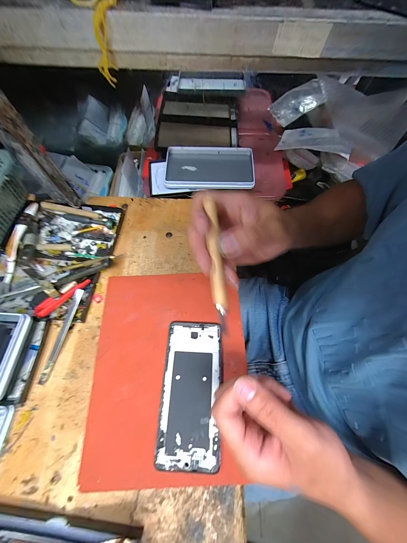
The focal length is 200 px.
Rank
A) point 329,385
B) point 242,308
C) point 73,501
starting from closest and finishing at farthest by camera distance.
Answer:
point 73,501 < point 329,385 < point 242,308

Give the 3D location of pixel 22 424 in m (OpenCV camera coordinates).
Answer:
(-0.217, 0.184, 0.245)

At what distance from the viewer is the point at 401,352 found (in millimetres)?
202

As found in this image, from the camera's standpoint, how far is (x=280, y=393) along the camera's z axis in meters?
0.193

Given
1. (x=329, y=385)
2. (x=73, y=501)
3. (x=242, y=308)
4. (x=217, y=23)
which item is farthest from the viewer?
(x=242, y=308)

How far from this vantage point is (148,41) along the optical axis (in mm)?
195

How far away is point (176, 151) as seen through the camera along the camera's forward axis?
42.7cm

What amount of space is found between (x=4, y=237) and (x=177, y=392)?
0.362 m

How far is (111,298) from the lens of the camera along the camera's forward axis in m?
0.303

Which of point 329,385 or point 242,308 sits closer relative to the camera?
point 329,385

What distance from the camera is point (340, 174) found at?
45.1 centimetres

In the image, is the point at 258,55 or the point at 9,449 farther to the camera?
the point at 9,449

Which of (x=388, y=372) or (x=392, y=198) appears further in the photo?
(x=392, y=198)

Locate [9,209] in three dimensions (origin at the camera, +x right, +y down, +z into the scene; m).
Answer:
(-0.319, -0.102, 0.333)

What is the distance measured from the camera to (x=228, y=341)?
0.919 ft

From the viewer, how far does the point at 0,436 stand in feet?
0.752

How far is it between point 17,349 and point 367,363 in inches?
16.61

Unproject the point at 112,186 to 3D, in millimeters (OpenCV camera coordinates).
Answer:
(-225, -209, 503)

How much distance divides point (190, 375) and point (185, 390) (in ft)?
0.056

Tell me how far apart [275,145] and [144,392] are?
21.47 inches

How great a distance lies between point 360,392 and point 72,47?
0.503 metres

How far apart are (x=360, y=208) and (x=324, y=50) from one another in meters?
0.196

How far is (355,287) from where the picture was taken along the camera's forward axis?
0.834 feet
